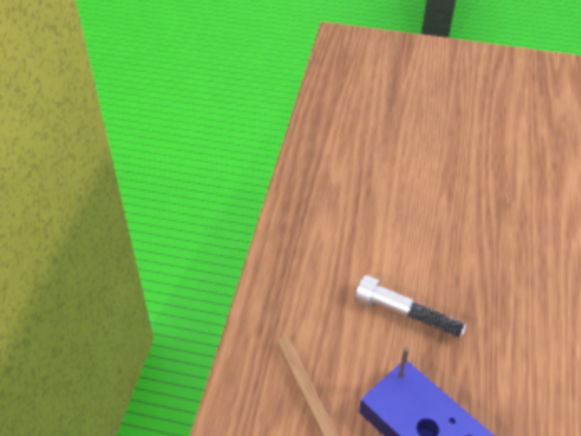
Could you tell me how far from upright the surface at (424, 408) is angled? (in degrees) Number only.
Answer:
90
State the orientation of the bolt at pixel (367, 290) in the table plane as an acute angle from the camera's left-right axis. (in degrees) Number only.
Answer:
27
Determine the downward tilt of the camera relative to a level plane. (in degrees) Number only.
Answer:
50
